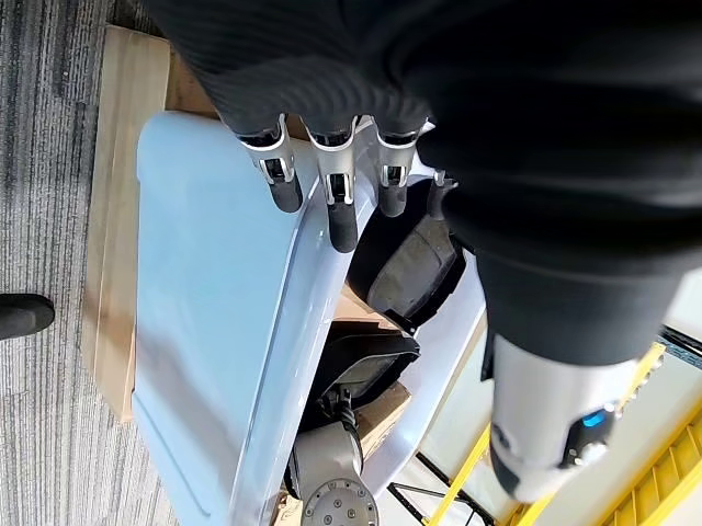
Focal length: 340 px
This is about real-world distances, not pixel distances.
The spot at 540,401 and the spot at 244,65 sit about 9.4 centimetres from each other.
The real-world distance between the spot at 377,336 and the spot at 499,380 is approximately 34.0 centimetres.
Looking at the spot at 615,448 and the spot at 377,336, the camera sits closer to the spot at 377,336.
From the camera, the spot at 663,456 is more distant than the spot at 143,48 by 93.9 centimetres.
The spot at 244,65 is at a depth of 7.2 centimetres.
In camera coordinates, the spot at 499,380 has a depth of 7.9 centimetres.
